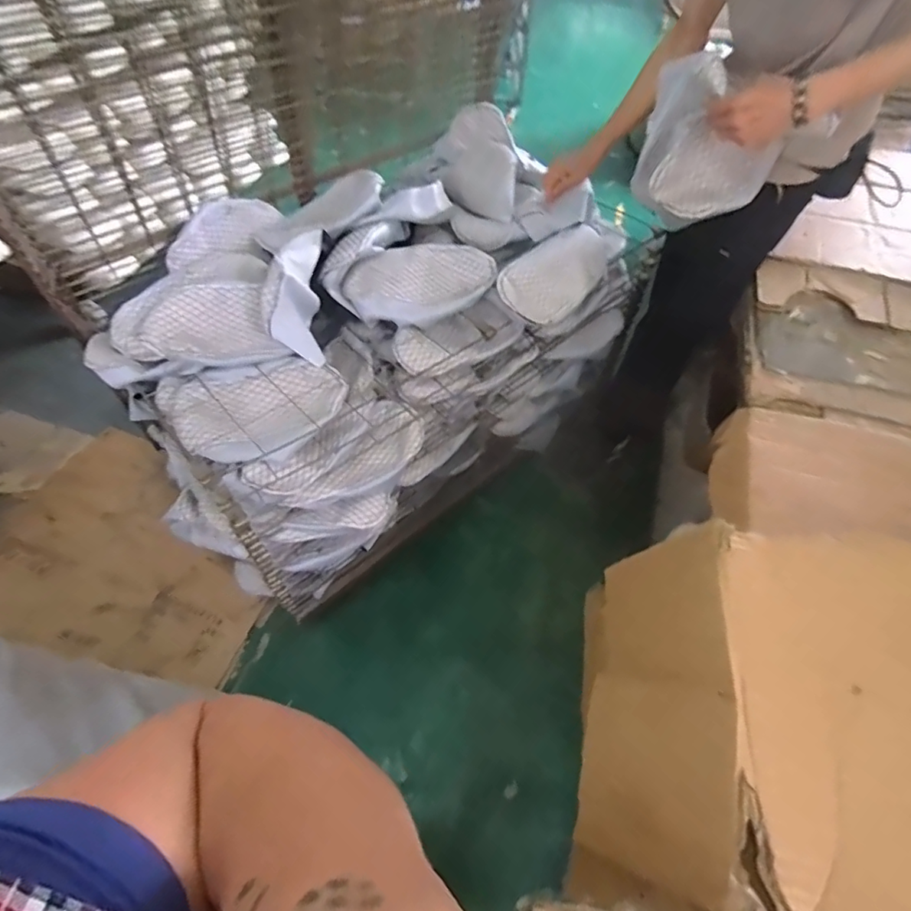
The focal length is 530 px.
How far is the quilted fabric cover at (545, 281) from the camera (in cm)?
112.3
